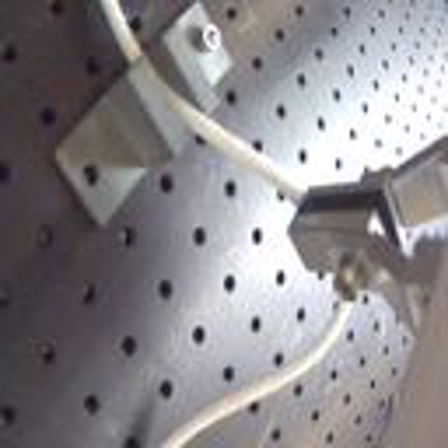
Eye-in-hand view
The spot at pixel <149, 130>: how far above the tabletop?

2.2 centimeters

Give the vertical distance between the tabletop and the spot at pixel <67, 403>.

0.0 centimeters

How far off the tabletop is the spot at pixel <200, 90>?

2.8 centimeters

